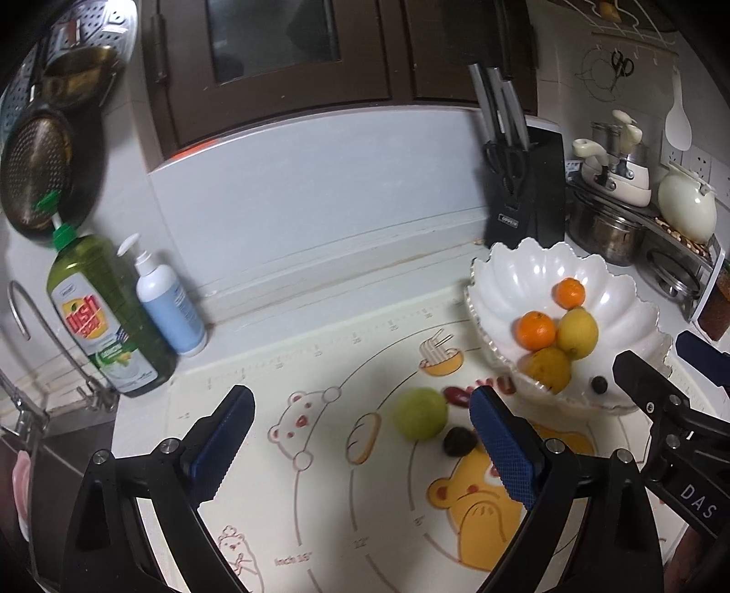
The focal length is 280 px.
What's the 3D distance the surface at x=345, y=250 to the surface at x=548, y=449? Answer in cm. 39.3 cm
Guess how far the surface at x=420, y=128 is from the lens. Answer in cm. 35.0 cm
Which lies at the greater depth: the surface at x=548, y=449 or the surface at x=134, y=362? The surface at x=134, y=362
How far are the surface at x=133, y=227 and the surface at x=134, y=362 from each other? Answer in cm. 18.0 cm
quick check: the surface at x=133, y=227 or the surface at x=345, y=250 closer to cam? The surface at x=133, y=227
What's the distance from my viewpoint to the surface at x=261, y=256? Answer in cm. 38.4 cm
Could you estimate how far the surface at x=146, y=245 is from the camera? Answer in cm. 29.8 cm
